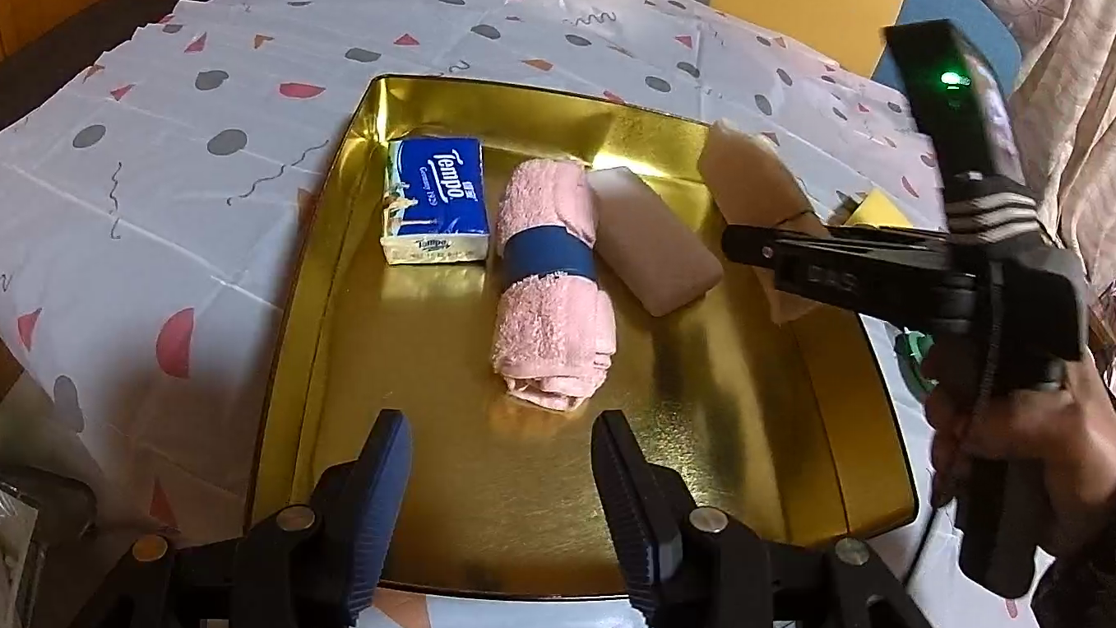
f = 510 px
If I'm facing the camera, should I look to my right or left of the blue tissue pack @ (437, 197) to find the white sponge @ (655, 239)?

left

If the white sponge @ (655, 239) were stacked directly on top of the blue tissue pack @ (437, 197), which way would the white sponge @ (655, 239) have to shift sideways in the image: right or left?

left

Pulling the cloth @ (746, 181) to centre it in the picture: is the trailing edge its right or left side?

right

